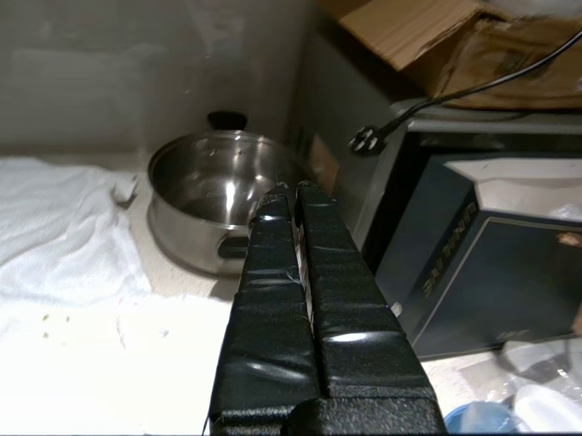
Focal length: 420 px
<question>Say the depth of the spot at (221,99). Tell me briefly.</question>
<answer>It's roughly 737 millimetres from the lens.</answer>
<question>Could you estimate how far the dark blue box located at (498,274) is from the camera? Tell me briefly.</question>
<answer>Close to 467 millimetres.</answer>
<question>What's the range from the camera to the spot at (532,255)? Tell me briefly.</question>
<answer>453 millimetres.</answer>
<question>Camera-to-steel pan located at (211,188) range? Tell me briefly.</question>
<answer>Its depth is about 702 millimetres.</answer>
